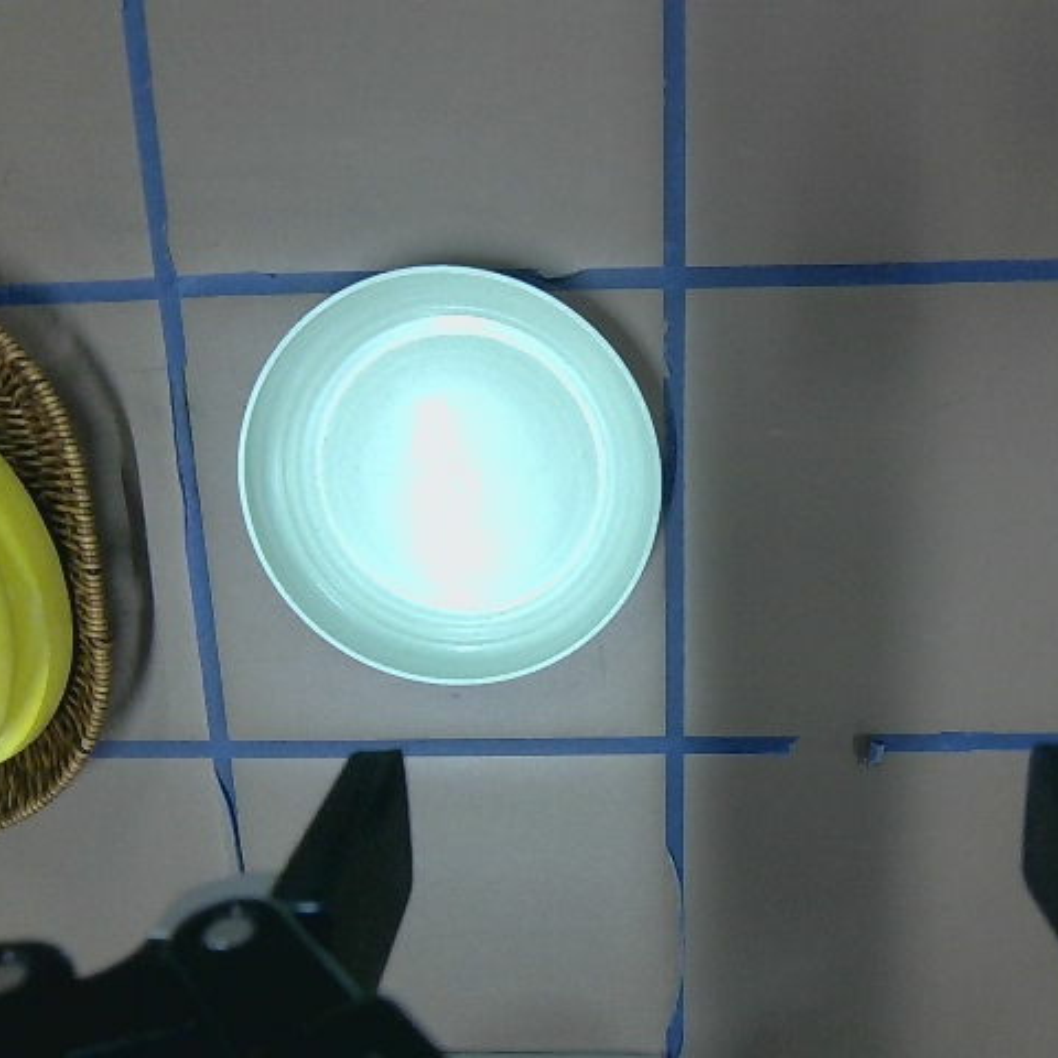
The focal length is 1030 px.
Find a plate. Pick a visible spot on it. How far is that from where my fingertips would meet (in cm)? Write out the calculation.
Where the fingertips would meet: at (716, 775), depth ~ 15.9 cm
Plate: at (450, 474), depth ~ 49.3 cm
Ahead = object depth - fingertip depth = 49.3 - 15.9 = 33.4 cm
Right of the fingertips ~ -10.3 cm
Down from the fingertips ~ -6.3 cm
Straight-line distance = sqrt(ahead**2 + right**2 + down**2) = sqrt(33.4**2 + (-10.3)**2 + (-6.3)**2) = 35.5 cm
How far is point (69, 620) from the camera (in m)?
0.486
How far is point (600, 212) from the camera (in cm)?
46.8
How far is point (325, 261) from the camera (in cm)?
47.4
